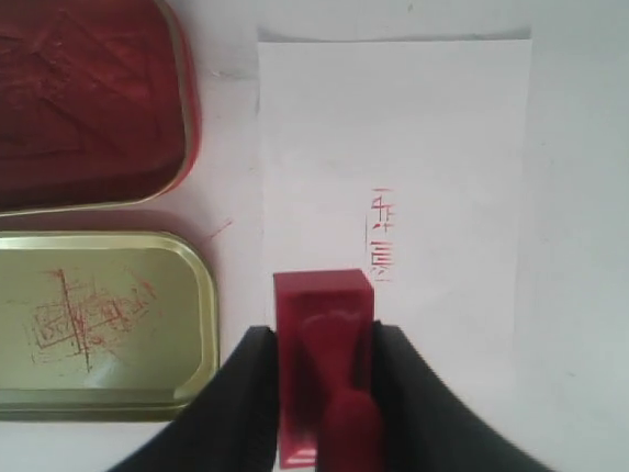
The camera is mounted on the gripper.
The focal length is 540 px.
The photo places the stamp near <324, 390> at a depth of 0.107 metres.
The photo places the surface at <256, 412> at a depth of 0.088 metres.
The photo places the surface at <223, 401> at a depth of 0.085 metres.
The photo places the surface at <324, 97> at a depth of 0.215 metres.
